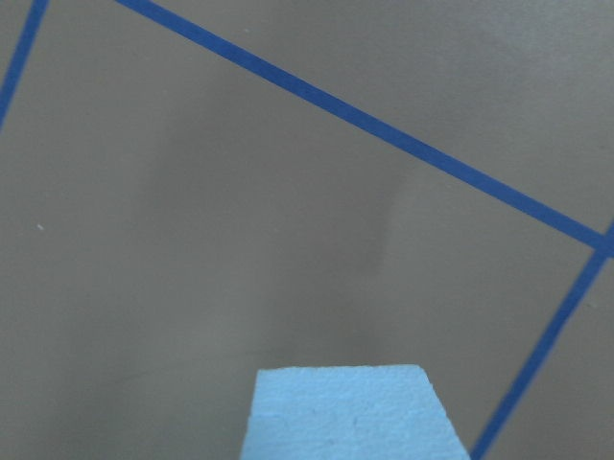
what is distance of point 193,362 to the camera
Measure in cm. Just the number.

30.3

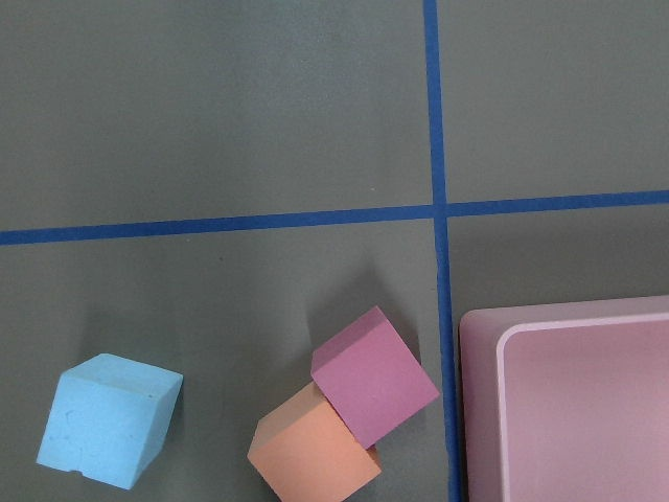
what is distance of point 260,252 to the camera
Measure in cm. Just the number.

35.5

